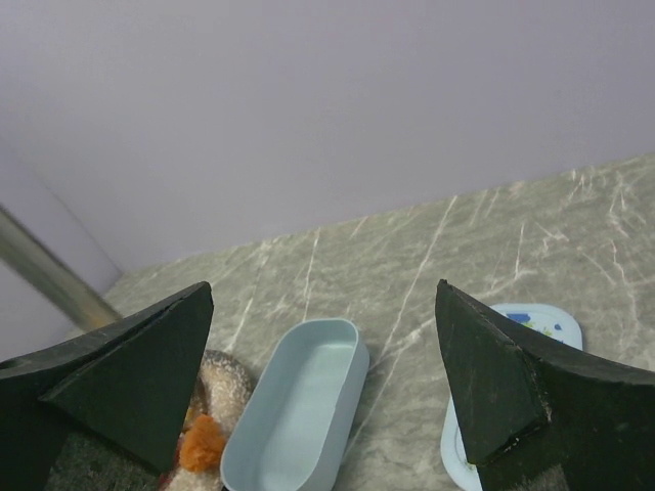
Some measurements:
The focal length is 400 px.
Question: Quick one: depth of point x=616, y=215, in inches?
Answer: Roughly 17.9in from the viewpoint.

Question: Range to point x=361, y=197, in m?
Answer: I'd estimate 0.672m.

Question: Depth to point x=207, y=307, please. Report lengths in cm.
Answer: Close to 14.4cm.

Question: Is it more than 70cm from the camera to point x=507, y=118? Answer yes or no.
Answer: no

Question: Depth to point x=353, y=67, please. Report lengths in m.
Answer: The camera is 0.548m from point x=353, y=67.

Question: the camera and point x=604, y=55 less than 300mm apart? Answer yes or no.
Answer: no

